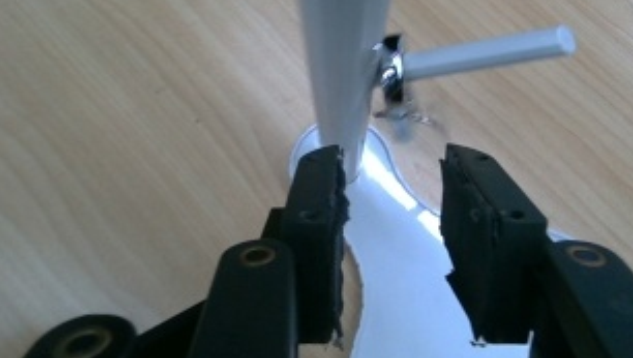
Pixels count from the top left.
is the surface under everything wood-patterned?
yes, it has a light wood grain look.
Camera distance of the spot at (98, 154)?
~27.6 cm
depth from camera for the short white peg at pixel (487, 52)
~11.0 cm
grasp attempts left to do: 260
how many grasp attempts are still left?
260 grasp attempts
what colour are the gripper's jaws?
black
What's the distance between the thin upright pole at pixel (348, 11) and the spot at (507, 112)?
~20.0 cm
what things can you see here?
there's a pale stand with an upright pole, a side peg with a shiny metal piece on it, a wooden-looking surface and a black gripper.
